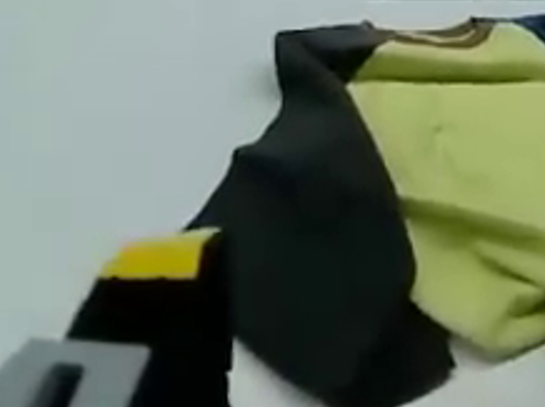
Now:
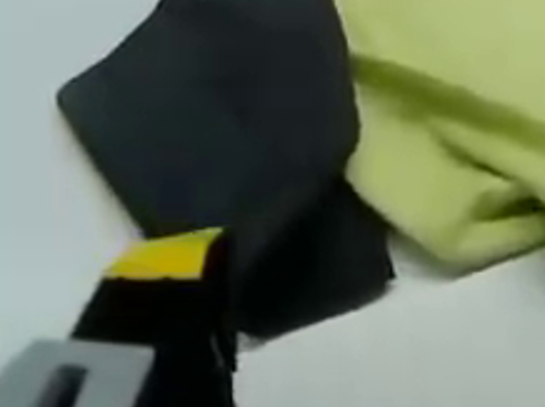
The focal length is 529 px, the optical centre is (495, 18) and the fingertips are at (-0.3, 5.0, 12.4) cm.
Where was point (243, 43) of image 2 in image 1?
[312, 201]
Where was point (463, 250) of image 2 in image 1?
[504, 342]
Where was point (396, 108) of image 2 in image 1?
[441, 236]
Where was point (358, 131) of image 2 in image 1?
[415, 264]
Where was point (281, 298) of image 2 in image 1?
[367, 391]
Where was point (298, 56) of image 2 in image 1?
[361, 211]
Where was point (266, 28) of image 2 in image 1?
[330, 190]
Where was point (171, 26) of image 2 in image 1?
[246, 190]
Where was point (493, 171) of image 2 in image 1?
[523, 278]
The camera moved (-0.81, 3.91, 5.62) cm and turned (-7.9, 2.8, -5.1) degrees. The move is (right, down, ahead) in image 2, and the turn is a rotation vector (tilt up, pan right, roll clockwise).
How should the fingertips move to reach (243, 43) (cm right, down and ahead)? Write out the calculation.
In image 1: (312, 201)
Lens distortion: too large to triangulate
Depth by eye ~ 21.0 cm
Right of the camera ~ -10.9 cm
Down from the camera ~ 1.1 cm
Offset = (right, down, depth) - fingertips = (-10.9, 1.1, 21.0) - (-0.3, 5.0, 12.4) = (-10.6, -3.9, 8.6) cm
Between the fingers? no
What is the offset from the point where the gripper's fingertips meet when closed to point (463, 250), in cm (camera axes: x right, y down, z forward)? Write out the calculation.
In image 1: (504, 342)
Lens distortion: too large to triangulate
Depth by eye ~ 18.7 cm
Right of the camera ~ -1.2 cm
Down from the camera ~ 8.9 cm
Offset = (right, down, depth) - fingertips = (-1.2, 8.9, 18.7) - (-0.3, 5.0, 12.4) = (-0.9, 3.9, 6.3) cm
Between the fingers? no
